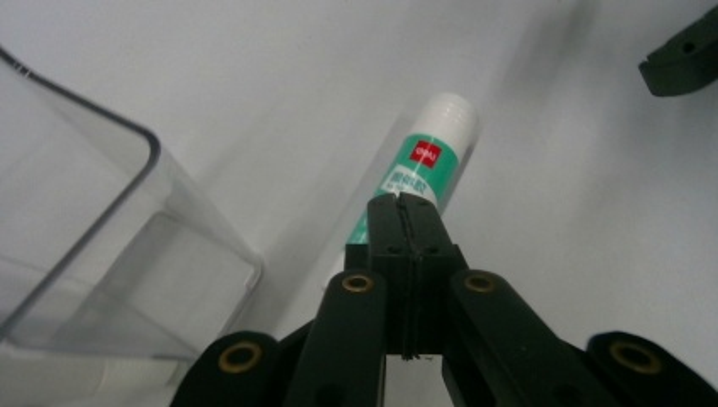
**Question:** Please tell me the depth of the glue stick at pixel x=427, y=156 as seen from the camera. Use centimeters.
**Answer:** 13.6

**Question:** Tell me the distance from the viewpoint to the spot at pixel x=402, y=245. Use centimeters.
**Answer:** 8.2

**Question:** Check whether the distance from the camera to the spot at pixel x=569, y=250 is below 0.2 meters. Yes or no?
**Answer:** yes

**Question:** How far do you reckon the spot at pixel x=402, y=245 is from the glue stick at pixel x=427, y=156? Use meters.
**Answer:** 0.063

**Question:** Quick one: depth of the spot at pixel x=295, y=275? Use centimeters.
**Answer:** 14.9

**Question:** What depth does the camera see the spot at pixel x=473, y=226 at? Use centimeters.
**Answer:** 15.7

